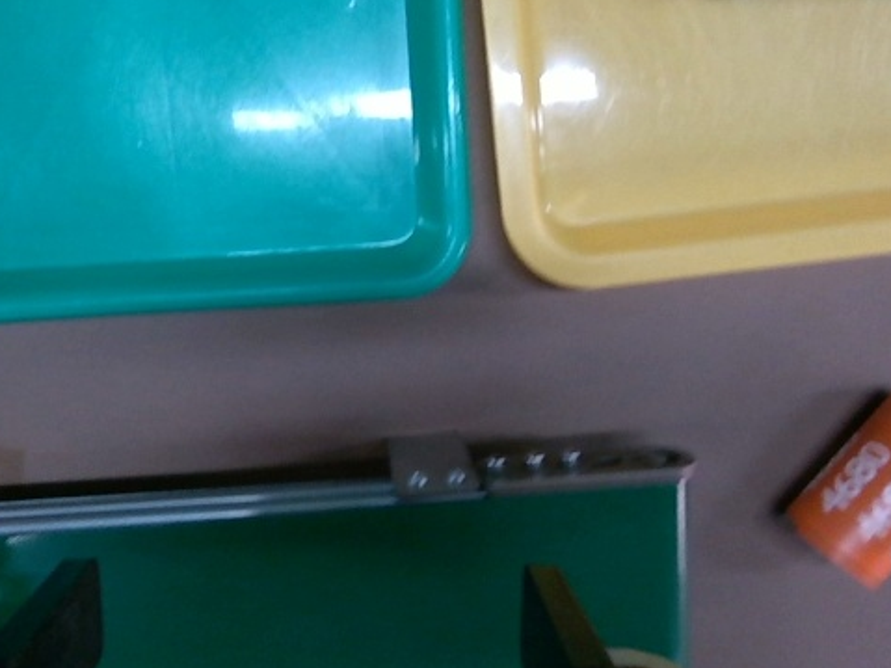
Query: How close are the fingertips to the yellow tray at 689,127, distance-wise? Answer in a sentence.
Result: The distance from the fingertips to the yellow tray at 689,127 is 25.6 centimetres.
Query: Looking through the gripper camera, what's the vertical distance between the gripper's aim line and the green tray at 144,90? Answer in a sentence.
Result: The up/down move of the end effector in its own frame that lines it up with the green tray at 144,90 is 14.2 centimetres up.
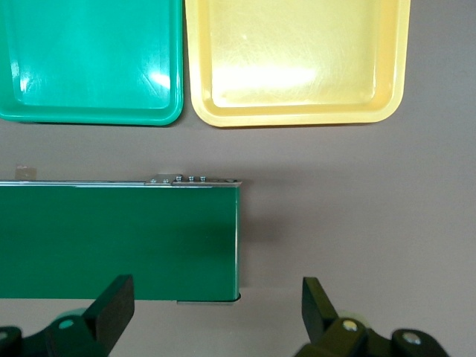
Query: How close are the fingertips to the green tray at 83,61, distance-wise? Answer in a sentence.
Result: The distance from the fingertips to the green tray at 83,61 is 36.2 centimetres.
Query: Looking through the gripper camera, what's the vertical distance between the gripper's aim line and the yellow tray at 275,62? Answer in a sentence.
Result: The up/down move of the end effector in its own frame that lines it up with the yellow tray at 275,62 is 18.7 centimetres up.
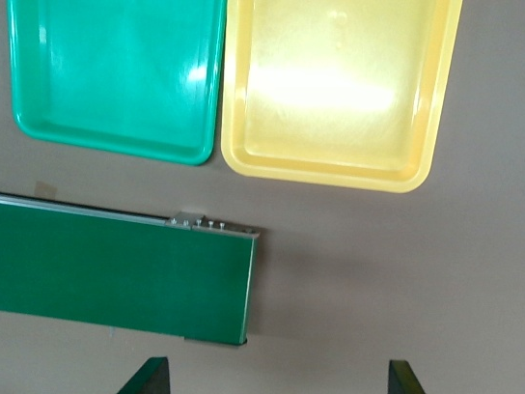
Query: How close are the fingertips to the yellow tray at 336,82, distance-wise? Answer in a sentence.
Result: The distance from the fingertips to the yellow tray at 336,82 is 39.6 centimetres.
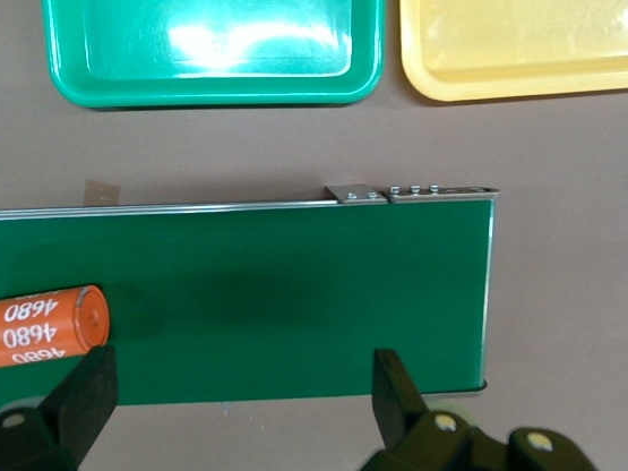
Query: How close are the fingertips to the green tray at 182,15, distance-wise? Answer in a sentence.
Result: The distance from the fingertips to the green tray at 182,15 is 28.1 centimetres.
